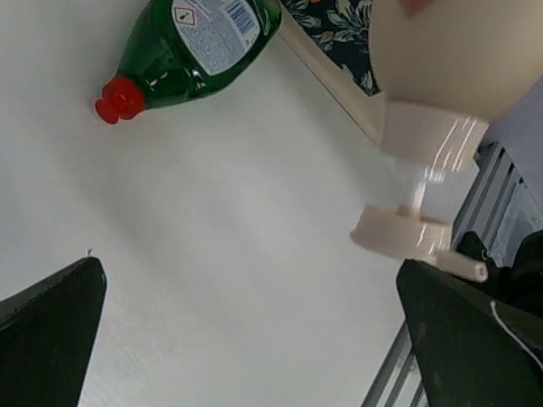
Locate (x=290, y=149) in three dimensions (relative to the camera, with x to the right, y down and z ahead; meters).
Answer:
(0.018, -0.053, 0.497)

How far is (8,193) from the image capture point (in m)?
0.32

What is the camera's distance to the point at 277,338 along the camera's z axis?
1.400 feet

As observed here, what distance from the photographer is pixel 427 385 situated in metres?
0.13

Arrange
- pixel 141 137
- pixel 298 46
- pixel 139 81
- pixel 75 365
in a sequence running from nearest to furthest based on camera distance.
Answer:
pixel 75 365 → pixel 139 81 → pixel 141 137 → pixel 298 46

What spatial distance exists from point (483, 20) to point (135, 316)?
28.0 centimetres

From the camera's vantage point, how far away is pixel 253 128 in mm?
474

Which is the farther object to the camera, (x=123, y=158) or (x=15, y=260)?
(x=123, y=158)

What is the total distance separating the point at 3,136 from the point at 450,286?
31.1cm

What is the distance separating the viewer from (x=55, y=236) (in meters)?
0.33

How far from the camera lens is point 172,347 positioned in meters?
0.36

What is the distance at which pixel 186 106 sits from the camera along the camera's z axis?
1.415 ft

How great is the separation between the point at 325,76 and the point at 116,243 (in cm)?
30.8

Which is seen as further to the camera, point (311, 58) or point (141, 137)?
point (311, 58)

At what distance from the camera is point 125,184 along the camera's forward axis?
0.38 meters

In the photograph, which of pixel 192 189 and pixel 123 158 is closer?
pixel 123 158

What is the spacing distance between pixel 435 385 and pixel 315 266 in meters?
0.36

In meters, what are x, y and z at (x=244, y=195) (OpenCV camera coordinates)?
(-0.024, -0.007, 0.446)

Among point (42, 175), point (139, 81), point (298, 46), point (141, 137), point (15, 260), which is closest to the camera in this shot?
point (15, 260)

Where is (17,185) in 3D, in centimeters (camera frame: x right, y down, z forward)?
(-16.6, -1.2, 32.7)

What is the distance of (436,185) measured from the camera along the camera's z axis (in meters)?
0.65

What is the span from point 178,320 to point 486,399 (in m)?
0.30

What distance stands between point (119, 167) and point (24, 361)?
0.961ft
